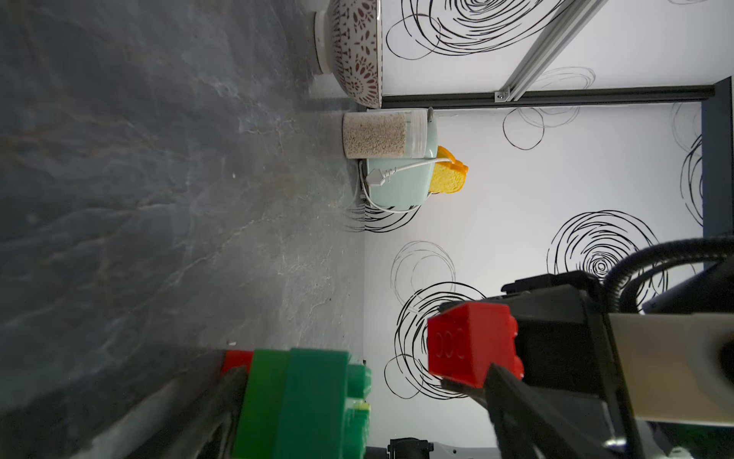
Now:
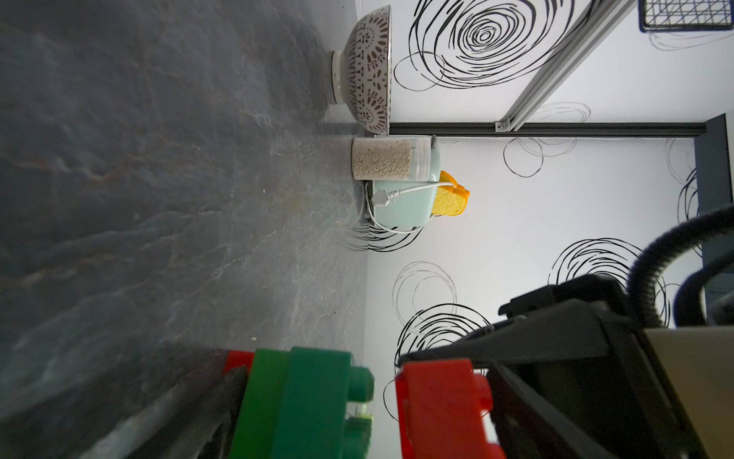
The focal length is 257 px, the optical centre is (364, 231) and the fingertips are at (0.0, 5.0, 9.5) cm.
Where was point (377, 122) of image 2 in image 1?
[367, 93]
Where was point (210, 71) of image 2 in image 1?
[139, 23]
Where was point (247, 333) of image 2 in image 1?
[222, 339]
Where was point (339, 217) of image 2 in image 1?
[331, 199]
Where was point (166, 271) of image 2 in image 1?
[92, 286]
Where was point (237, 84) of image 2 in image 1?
[185, 42]
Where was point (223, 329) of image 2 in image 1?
[190, 341]
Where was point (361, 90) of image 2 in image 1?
[348, 56]
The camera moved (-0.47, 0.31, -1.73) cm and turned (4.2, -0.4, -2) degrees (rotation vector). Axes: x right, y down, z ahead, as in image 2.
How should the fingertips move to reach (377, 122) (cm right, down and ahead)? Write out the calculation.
Match in image 1: (367, 93)
Lens distortion: small
Without the rotation = (367, 93) rotated by (-4.2, 0.4, 2) degrees = (373, 117)
Parallax in y = 117 - 122 = -5 px, too small to triangulate
Depth by eye ≈ 26.7 cm
Right of the camera ≈ 1.3 cm
Down from the camera ≈ -10.7 cm
Offset = (right, down, depth) - fingertips = (1.3, -10.7, 26.7) - (0.0, 5.0, 9.5) = (1.3, -15.7, 17.2) cm
Between the fingers? no
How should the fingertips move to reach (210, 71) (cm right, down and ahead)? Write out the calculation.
Match in image 1: (139, 23)
Lens distortion: small
Without the rotation = (139, 23) rotated by (-4.2, 0.4, 2) degrees = (161, 46)
Parallax in x = 161 - 210 = -49 px
Pixels from centre = 161 - 364 = -203 px
Depth = (focal length · move right - pixels from centre · move ahead) / parallax = (257 · (-0.47) - (-203) · (-1.73)) / (-49) = (-120.79 - 351.19) / (-49) = -471.98 / (-49) = 9.6 cm
Right of the camera ≈ -5.8 cm
Down from the camera ≈ -5.6 cm
Offset = (right, down, depth) - fingertips = (-5.8, -5.6, 9.6) - (0.0, 5.0, 9.5) = (-5.8, -10.6, 0.1) cm
Between the fingers? no
